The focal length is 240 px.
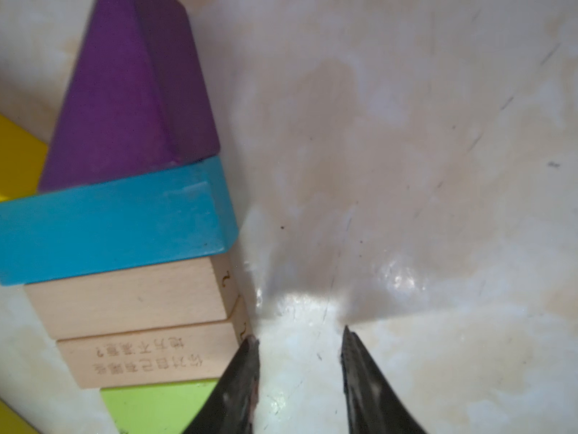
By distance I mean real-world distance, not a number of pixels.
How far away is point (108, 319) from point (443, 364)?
0.457ft

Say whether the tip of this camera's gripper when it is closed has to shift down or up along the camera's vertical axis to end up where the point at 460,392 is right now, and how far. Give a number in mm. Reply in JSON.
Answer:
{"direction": "down", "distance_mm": 27}

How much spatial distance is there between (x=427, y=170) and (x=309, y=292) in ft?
0.21

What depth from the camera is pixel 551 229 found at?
0.275 ft

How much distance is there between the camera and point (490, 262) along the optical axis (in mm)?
90

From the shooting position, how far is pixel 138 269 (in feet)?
0.29

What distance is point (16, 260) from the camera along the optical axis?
3.64 inches

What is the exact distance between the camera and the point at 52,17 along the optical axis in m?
0.08

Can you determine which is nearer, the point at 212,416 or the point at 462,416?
the point at 212,416

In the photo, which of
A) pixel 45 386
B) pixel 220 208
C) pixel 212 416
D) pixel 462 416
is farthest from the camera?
pixel 45 386

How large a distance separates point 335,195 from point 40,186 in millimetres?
86

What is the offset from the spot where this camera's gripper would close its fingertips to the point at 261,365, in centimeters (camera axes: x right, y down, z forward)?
(-1.8, 1.6, 1.9)

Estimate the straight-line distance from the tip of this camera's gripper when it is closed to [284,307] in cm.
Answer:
1.6

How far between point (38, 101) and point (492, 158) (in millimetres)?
160

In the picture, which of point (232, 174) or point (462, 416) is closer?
point (232, 174)

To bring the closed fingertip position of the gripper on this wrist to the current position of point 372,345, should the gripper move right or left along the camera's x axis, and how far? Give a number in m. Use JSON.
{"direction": "right", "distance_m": 0.032}

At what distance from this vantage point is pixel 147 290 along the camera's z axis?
0.09 meters

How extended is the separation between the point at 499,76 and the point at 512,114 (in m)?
0.01

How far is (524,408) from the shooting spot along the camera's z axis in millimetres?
108

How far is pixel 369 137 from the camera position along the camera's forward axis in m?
0.08

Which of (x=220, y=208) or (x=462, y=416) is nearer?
(x=220, y=208)

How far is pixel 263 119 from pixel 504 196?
0.09 m

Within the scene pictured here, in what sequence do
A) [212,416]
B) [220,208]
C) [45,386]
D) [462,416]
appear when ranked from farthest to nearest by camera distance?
1. [45,386]
2. [462,416]
3. [220,208]
4. [212,416]

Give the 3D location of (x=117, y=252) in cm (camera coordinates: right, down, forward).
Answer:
(-5.9, 1.1, 8.7)

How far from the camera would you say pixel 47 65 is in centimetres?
8.6

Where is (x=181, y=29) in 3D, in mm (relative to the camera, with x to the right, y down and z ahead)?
(-31, -50, 70)

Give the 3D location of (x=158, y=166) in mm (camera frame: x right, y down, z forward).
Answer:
(-33, -12, 64)
